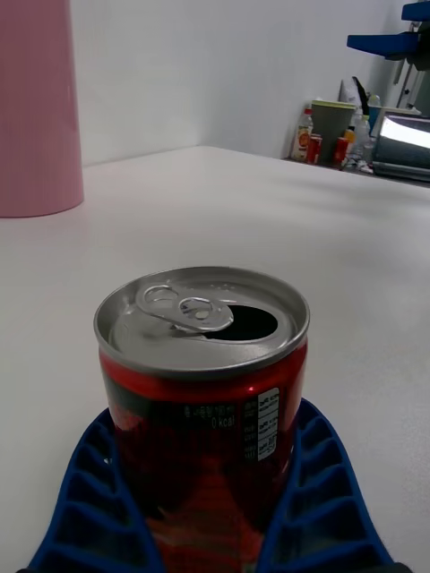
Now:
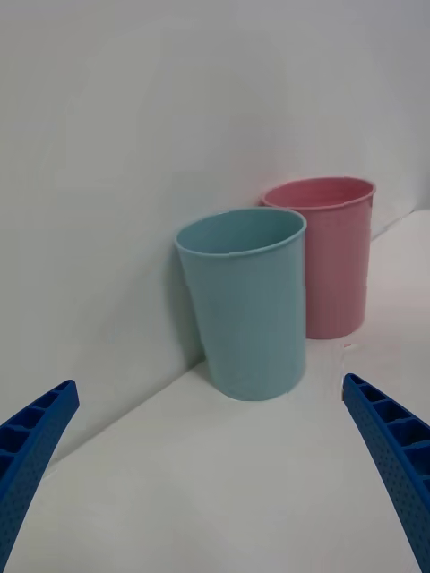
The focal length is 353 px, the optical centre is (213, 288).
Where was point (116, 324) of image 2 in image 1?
out of view
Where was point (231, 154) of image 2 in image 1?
out of view
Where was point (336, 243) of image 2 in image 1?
out of view
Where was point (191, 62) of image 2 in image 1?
out of view
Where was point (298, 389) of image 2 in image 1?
out of view
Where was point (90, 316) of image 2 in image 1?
out of view
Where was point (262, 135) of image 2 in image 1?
out of view
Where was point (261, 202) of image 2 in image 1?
out of view
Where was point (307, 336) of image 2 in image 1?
out of view
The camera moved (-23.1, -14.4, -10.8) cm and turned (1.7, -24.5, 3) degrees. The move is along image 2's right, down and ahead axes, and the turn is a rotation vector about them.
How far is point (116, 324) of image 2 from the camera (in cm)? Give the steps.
Same point in image 1: out of view, so can't triangulate
Depth by eye ≈ 46.0 cm
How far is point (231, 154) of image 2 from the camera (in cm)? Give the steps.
Same point in image 1: out of view, so can't triangulate
Depth by eye ≈ 50.8 cm
